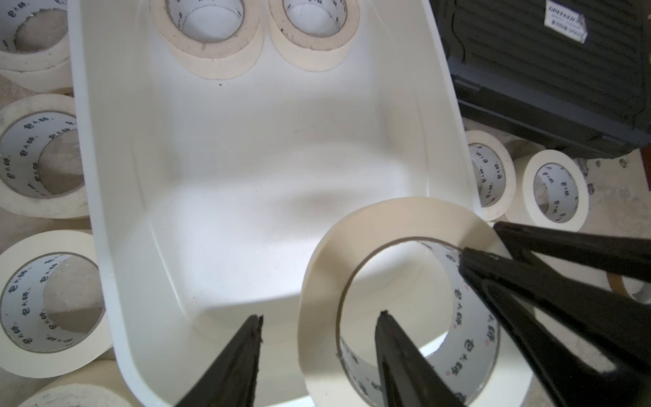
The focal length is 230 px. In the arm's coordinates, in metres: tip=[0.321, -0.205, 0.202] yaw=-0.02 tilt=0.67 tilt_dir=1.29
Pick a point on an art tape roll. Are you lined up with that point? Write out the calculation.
Art tape roll: pixel (485, 379)
Going straight down, the gripper lands at: (318, 321)
Error right in the picture ≈ 0.076 m
Error up in the picture ≈ -0.024 m
Picture right, in the arm's axes = (cos(yaw), sin(yaw)) = (cos(-0.02), sin(-0.02)) = (1.000, -0.020)
Picture up, in the arm's axes = (-sin(yaw), cos(yaw)) = (0.020, 1.000)
Move = error right × picture right + error up × picture up = 0.076 × (1.000, -0.020) + (-0.024) × (0.020, 1.000) = (0.076, -0.026) m
Target = tip + move = (0.321, -0.205) + (0.076, -0.026) = (0.397, -0.231) m
Length of the move = √(0.076² + (-0.026)²) = 0.080 m
Lined up (within 0.02 m)? 0.080 ≥ 0.02, so no
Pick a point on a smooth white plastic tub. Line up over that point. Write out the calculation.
Smooth white plastic tub: pixel (227, 170)
Going straight down, the gripper lands at: (318, 321)
Error right in the picture ≈ -0.079 m
Error up in the picture ≈ 0.114 m
Picture right, in the arm's axes = (cos(yaw), sin(yaw)) = (cos(-0.02), sin(-0.02)) = (1.000, -0.020)
Picture up, in the arm's axes = (-sin(yaw), cos(yaw)) = (0.020, 1.000)
Move = error right × picture right + error up × picture up = -0.079 × (1.000, -0.020) + 0.114 × (0.020, 1.000) = (-0.077, 0.116) m
Target = tip + move = (0.321, -0.205) + (-0.077, 0.116) = (0.244, -0.089) m
Length of the move = √((-0.077)² + 0.116²) = 0.139 m
Lined up before moving (within 0.02 m)? 0.139 ≥ 0.02, so no
